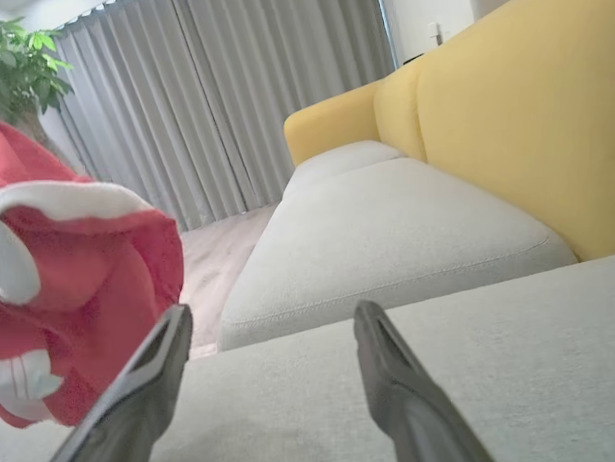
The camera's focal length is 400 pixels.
depth difference (the point at (x=278, y=157) farther than the garment at (x=72, y=284)) ... 349.5 cm.
the point at (x=315, y=341) vs the point at (x=512, y=268) closest ... The point at (x=315, y=341).
lens-to-point at (x=369, y=433) distance ... 26.9 cm.
the point at (x=364, y=2) vs the point at (x=146, y=357) farther ... The point at (x=364, y=2).
